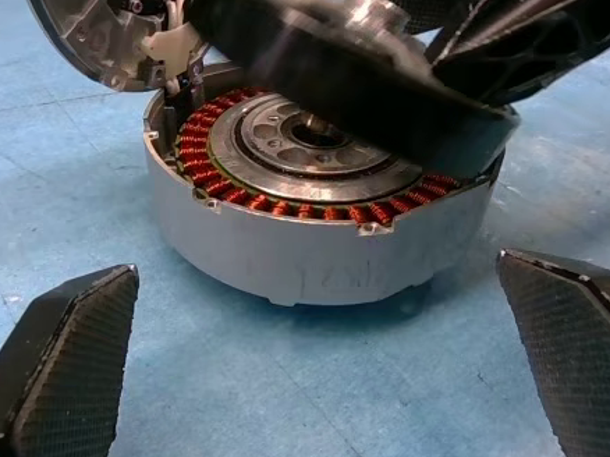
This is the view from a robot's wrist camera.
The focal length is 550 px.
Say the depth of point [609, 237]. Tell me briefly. In camera coordinates, point [609, 237] has a depth of 17.6 centimetres.
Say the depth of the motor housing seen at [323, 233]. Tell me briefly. In camera coordinates, the motor housing seen at [323, 233] has a depth of 11.4 centimetres.
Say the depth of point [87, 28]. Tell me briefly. In camera coordinates, point [87, 28] has a depth of 12.1 centimetres.
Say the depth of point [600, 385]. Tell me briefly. In camera coordinates, point [600, 385] has a depth of 7.8 centimetres.
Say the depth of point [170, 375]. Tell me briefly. In camera coordinates, point [170, 375] has a depth of 12.4 centimetres.
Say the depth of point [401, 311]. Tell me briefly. In camera coordinates, point [401, 311] has a depth of 14.4 centimetres.
